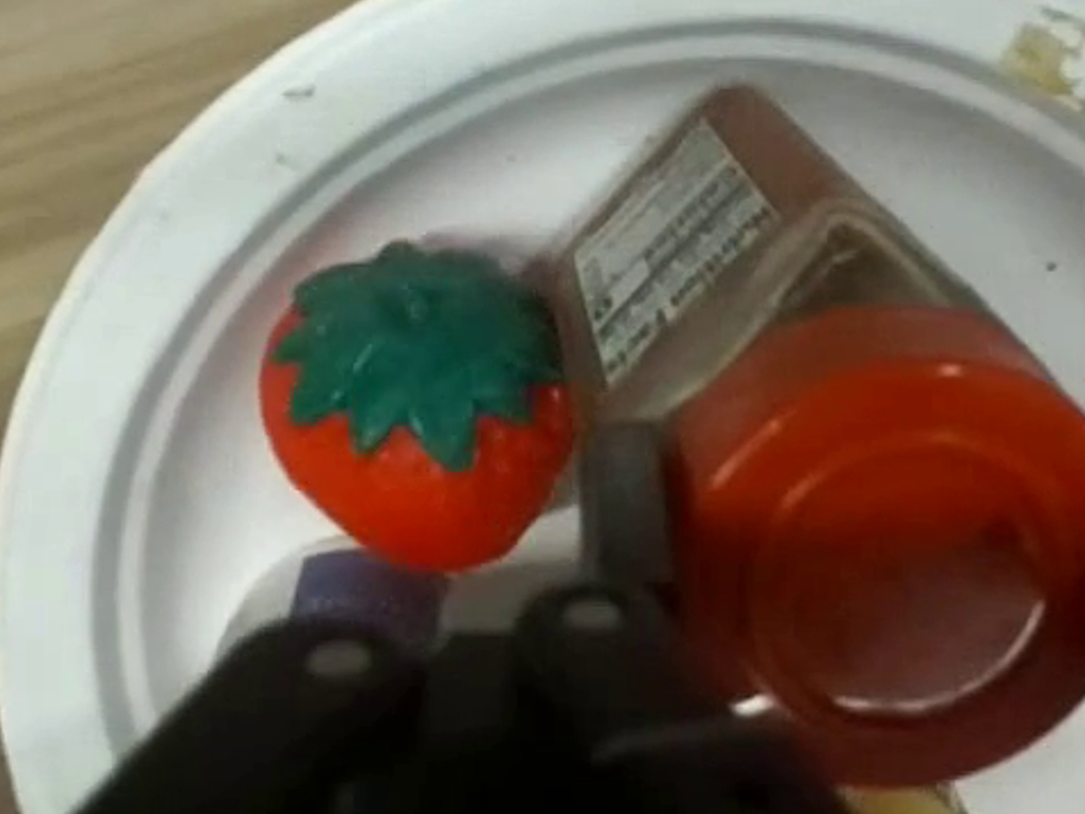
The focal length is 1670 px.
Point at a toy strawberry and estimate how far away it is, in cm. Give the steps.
Position in the image: (415, 407)
Edges: (351, 534), (488, 261)
Size in the image = sqrt((488 - 351)^2 + (534 - 261)^2) = 305 px
Physical size ≈ 4.1 cm
Distance from the camera = focal length * physical size / size in the image = 1670 * 4.1 / 305 = 22.4 cm
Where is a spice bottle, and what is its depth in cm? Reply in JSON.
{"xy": [901, 486], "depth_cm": 14.7}
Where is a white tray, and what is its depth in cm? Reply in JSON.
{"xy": [1022, 115], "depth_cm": 23.6}
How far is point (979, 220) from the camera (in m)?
0.25
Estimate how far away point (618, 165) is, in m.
0.24
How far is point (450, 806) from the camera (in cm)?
11.6
